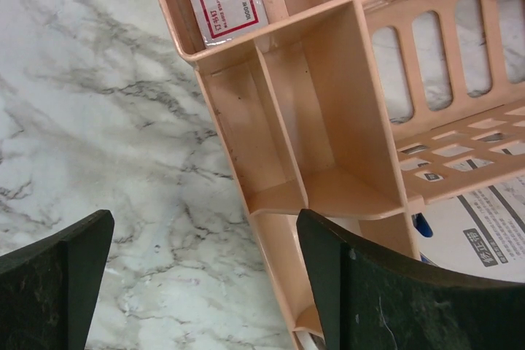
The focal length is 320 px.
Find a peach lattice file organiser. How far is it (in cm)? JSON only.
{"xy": [317, 151], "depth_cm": 20.2}
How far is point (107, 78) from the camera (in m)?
0.199
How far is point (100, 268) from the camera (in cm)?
13.2
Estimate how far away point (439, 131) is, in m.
0.194
